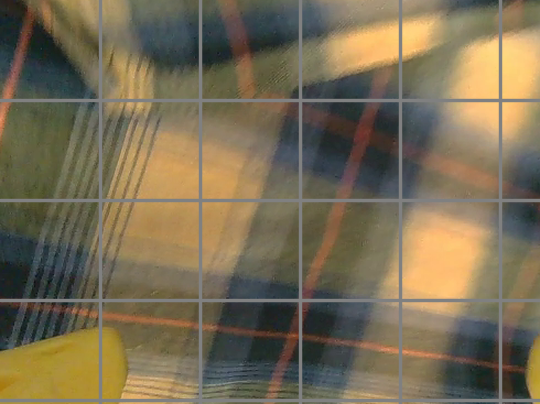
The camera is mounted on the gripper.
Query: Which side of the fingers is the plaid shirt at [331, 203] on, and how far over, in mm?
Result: 2 millimetres to the right.
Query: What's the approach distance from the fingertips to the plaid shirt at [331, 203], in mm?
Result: 111 millimetres.
